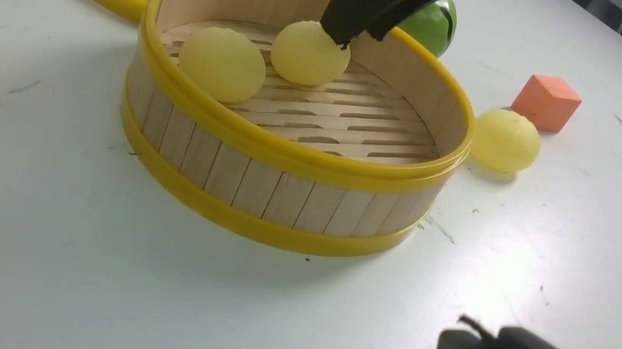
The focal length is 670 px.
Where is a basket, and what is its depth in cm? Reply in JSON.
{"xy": [315, 166], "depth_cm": 34.6}
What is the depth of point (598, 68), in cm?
81.1
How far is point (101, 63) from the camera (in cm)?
46.7
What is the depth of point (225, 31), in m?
0.416
